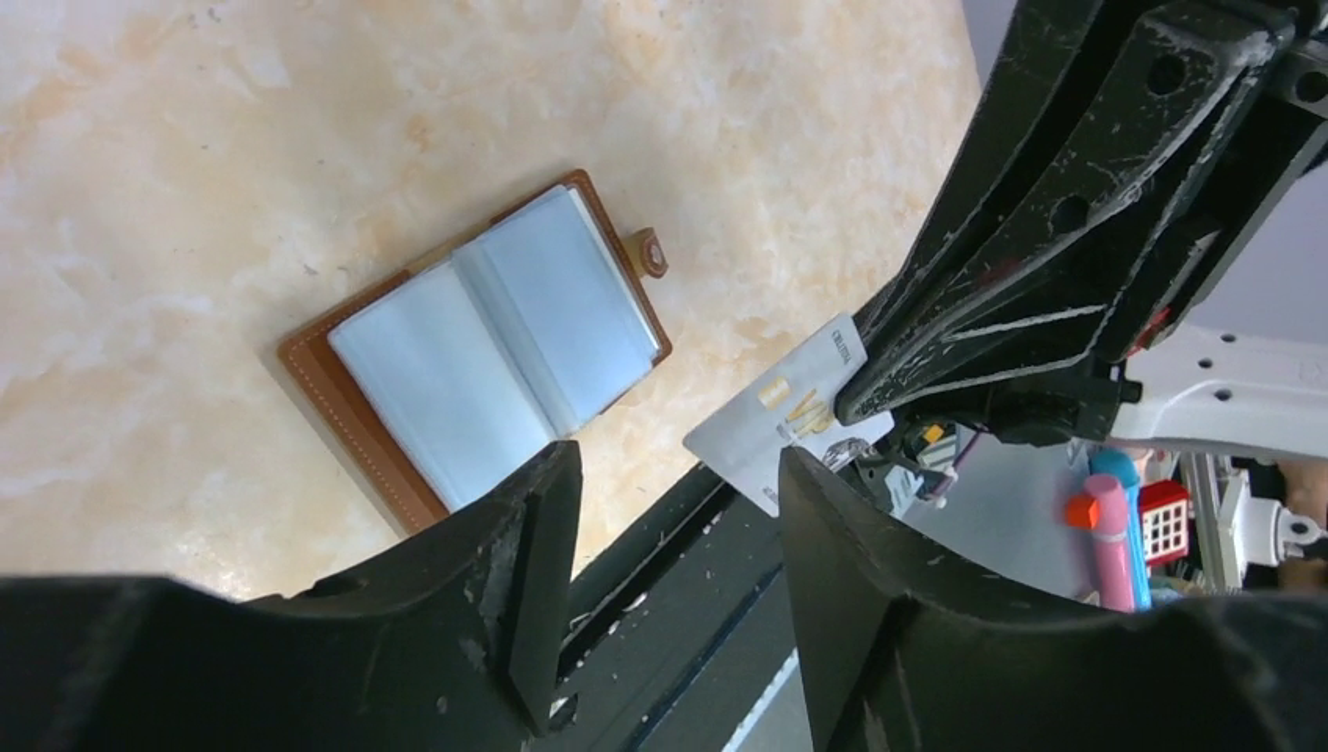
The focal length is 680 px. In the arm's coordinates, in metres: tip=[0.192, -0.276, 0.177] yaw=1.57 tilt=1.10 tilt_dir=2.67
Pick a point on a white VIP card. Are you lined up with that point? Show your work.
White VIP card: at (777, 415)
Spot straight below the gripper: (423, 439)
Error right in the picture ≈ 0.048 m
Error up in the picture ≈ 0.011 m
Picture right, in the arm's axes = (cos(yaw), sin(yaw)) = (cos(1.57), sin(1.57)) = (0.001, 1.000)
Picture up, in the arm's axes = (-sin(yaw), cos(yaw)) = (-1.000, 0.001)
Move = error right * picture right + error up * picture up = 0.048 * (0.001, 1.000) + 0.011 * (-1.000, 0.001) = (-0.011, 0.048) m
Target = tip + move = (0.192, -0.276) + (-0.011, 0.048) = (0.181, -0.228) m
Distance to move = sqrt((-0.011)^2 + 0.048^2) = 0.049 m
Lined up (within 0.02 m)? 0.049 >= 0.02, so no
